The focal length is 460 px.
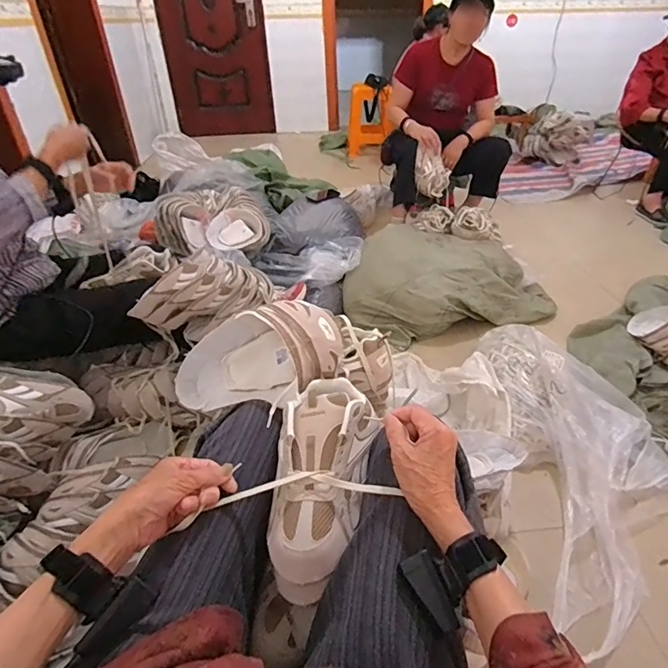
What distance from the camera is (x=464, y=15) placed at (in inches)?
69.04

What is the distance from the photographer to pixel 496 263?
158.9 centimetres

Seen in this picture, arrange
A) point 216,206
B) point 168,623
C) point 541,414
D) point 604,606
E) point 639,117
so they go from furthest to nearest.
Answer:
point 639,117 → point 216,206 → point 541,414 → point 604,606 → point 168,623

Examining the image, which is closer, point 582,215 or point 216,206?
point 216,206

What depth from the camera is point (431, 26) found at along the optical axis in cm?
238.1

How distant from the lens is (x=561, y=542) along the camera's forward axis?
88.3 centimetres

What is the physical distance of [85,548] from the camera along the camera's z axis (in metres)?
0.427

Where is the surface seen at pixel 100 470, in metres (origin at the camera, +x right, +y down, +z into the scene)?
(-0.459, 0.269, 0.934)

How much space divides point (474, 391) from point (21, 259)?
107.7cm

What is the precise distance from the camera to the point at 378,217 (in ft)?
7.306

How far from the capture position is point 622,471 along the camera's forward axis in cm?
93.8

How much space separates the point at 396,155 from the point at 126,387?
1499 millimetres

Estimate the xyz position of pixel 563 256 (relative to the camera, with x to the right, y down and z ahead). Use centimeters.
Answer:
(92.6, -31.4, 180.8)

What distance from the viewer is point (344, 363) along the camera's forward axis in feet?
2.292

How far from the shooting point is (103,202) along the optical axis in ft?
6.887

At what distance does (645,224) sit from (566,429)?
1.589 meters

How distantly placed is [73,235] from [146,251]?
95.9cm

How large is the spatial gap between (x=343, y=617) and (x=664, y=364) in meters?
1.225

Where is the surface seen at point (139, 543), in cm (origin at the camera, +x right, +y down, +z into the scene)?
(-18.9, 20.4, 46.1)

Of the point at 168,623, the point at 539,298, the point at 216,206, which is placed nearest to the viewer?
the point at 168,623

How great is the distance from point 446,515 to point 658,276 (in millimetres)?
1700

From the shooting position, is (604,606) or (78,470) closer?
(604,606)

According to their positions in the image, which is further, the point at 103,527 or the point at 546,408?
the point at 546,408
